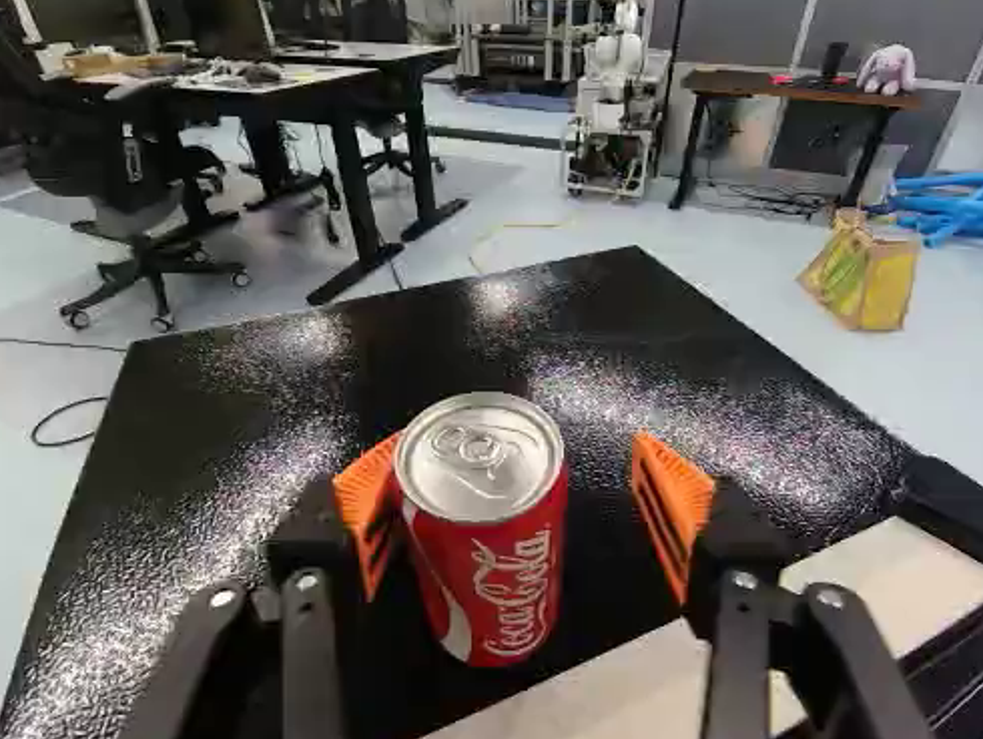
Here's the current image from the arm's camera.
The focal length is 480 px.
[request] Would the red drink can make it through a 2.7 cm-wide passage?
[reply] no
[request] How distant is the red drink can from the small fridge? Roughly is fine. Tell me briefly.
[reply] ~21 cm
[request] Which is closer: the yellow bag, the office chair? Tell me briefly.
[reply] That's the office chair.
